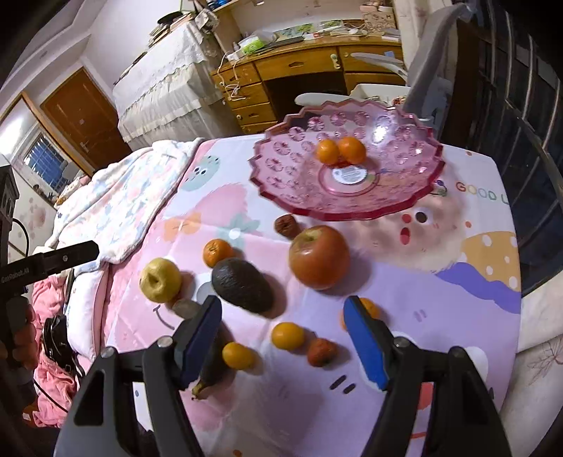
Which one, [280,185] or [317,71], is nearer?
[280,185]

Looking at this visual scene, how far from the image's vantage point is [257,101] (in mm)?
1158

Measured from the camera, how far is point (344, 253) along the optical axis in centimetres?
21.2

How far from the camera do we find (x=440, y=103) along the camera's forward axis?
0.39 metres

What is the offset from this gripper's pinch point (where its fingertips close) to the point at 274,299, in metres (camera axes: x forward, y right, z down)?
(0.121, -0.010, 0.032)

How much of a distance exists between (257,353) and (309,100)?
1.708 feet

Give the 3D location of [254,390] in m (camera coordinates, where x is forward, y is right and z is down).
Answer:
(0.200, -0.031, 0.168)

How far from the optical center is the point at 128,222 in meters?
0.73

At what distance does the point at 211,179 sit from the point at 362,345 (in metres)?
0.42

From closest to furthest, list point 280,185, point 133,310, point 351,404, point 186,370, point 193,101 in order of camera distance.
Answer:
point 186,370
point 351,404
point 280,185
point 133,310
point 193,101

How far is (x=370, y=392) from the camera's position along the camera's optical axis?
16.4cm

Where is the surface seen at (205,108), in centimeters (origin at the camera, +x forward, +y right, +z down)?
(122.1, -53.3, -93.3)

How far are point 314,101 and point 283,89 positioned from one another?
1.03 metres

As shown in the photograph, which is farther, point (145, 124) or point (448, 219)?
point (145, 124)

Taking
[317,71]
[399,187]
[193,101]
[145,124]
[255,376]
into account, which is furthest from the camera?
[145,124]

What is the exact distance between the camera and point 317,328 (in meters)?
0.22

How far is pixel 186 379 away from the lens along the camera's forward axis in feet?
0.21

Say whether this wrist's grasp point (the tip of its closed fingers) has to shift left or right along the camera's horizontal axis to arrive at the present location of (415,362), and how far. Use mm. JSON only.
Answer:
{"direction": "right", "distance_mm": 48}

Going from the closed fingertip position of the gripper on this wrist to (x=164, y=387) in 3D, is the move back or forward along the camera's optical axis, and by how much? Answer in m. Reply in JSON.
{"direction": "back", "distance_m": 0.079}

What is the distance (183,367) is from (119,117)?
2700 mm

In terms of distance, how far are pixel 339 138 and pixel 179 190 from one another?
0.36m

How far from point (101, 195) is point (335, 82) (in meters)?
1.76

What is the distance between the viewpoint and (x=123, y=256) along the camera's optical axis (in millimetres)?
600

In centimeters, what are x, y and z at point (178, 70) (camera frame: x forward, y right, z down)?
(102.0, -72.5, -121.1)

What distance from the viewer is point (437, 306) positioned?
18.2 centimetres

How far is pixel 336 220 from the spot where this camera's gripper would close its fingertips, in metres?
0.10

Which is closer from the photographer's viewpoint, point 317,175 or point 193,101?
point 317,175
